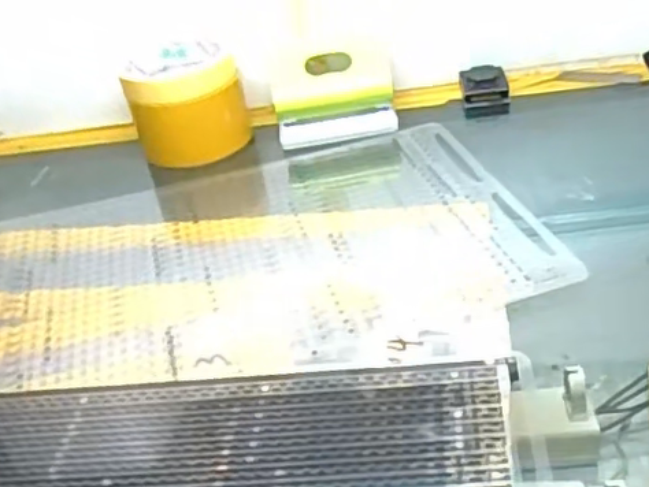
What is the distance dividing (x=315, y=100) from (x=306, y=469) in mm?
364

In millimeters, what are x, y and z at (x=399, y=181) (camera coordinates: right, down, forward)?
(56, -47, 587)

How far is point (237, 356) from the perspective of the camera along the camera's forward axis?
0.44m

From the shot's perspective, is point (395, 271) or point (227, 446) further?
point (395, 271)

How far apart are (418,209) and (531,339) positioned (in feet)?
0.62

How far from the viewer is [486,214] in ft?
1.72

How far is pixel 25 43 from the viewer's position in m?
0.76

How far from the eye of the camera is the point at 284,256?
519 millimetres

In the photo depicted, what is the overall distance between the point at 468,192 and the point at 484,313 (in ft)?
0.46

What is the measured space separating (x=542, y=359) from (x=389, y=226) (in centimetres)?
20.4

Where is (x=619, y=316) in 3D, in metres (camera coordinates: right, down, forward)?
(0.259, 0.064, 0.668)

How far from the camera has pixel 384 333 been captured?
436 millimetres

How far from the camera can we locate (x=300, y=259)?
51.5 centimetres

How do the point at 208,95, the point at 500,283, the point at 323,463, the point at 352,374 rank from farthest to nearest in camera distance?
the point at 208,95
the point at 500,283
the point at 352,374
the point at 323,463

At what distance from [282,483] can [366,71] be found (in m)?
0.39

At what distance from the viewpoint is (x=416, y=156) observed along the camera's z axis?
61.7 cm

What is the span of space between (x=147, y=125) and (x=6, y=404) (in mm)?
288

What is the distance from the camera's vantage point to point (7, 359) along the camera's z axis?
0.48m

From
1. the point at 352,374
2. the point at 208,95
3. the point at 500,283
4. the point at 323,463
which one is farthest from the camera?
the point at 208,95

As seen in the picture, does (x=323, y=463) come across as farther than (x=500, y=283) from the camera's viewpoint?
No

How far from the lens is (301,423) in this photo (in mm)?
389

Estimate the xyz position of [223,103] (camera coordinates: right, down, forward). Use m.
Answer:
(-0.082, -0.115, 0.657)
